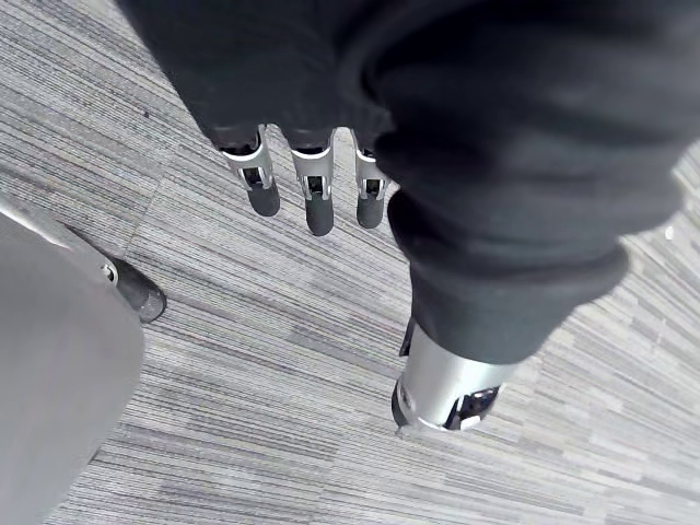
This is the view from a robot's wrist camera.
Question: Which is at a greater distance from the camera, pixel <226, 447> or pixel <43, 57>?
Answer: Pixel <226, 447>.

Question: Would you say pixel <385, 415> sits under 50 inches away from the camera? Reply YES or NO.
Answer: YES.

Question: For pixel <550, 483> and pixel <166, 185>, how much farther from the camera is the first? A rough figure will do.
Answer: ~15 inches.

